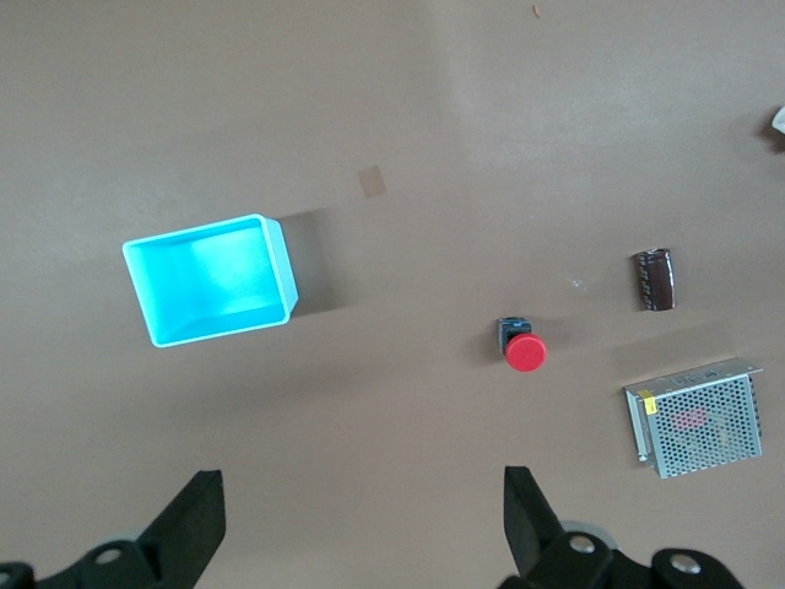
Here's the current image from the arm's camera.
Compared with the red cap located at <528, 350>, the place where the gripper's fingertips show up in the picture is lower.
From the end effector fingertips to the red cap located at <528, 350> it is 12.7 inches.
